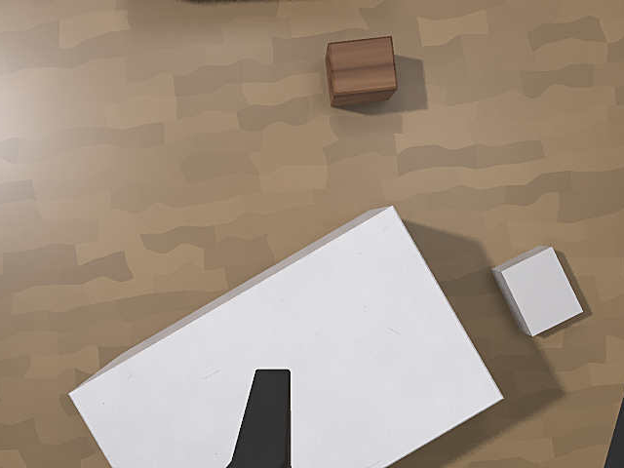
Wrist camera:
camera to the block at (361, 70) distance pls
Measure in millimeters.
368mm

Depth estimate for the point at (203, 127), please. Measure in millimeters.
402mm

What's the depth to the box at (337, 349) in millimeters?
308mm

Depth estimate for the point at (24, 337), please. Measure in millimeters.
401mm

Give an estimate of the distance between the block at (361, 70) and the point at (228, 1). Measure in millimeters.
92mm

Camera distance of the point at (346, 281) in millimeters?
308mm

Along the viewing direction, how far away is the point at (594, 260) in millimeters?
409mm

Is the point at (590, 63) nearer the camera than the point at (211, 447), or is it the reverse?
The point at (211, 447)

